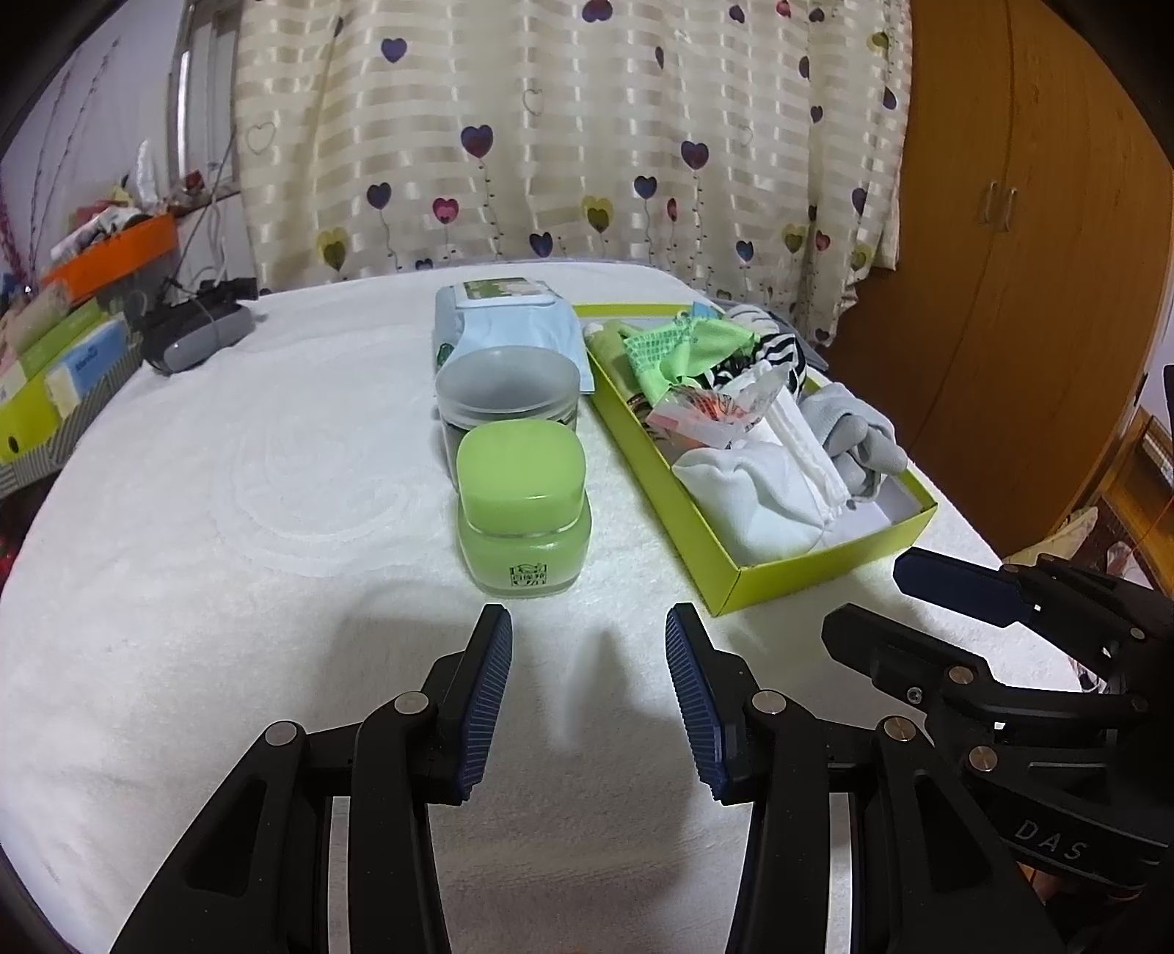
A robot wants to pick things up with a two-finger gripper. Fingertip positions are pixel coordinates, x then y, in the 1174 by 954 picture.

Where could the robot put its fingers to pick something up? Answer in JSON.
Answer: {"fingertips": [[438, 517], [615, 511]]}

